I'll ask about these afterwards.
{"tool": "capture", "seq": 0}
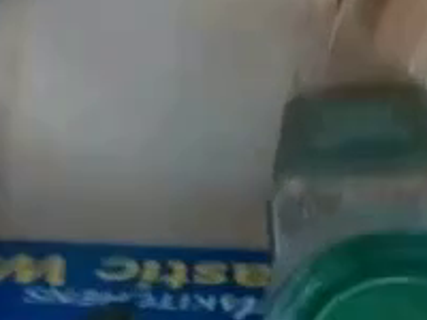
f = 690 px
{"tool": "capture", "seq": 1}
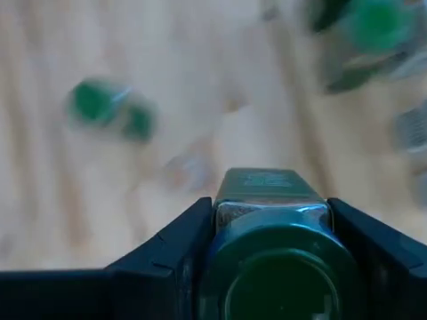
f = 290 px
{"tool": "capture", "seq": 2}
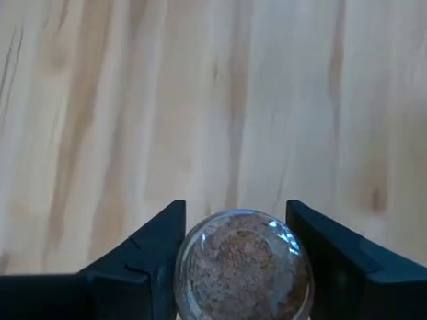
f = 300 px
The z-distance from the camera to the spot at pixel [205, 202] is 27.2cm.
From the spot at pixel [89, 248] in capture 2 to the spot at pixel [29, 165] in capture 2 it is 10.4cm.
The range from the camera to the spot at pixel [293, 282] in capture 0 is 11.1cm.
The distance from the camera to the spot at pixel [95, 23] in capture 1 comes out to 40.1cm.
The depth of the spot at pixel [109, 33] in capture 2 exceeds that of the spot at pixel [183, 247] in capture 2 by 22.7cm.
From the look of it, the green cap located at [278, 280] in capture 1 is 6.3cm from the camera.
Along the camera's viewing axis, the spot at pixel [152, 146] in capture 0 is 22.0cm out.
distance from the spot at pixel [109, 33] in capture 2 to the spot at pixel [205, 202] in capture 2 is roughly 19.7cm
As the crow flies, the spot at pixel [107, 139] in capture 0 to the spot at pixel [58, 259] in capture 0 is 4.1cm.
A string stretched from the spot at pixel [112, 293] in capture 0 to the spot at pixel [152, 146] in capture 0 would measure 4.8cm.
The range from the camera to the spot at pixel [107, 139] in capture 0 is 22.1cm.
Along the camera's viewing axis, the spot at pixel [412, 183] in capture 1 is 27.5cm out.
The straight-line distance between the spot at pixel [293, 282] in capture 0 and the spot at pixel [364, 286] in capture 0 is 1.2cm.
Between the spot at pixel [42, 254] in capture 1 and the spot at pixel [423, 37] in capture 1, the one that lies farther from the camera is the spot at pixel [42, 254] in capture 1.
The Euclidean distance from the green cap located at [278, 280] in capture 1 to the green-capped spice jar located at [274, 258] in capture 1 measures 0.5cm.
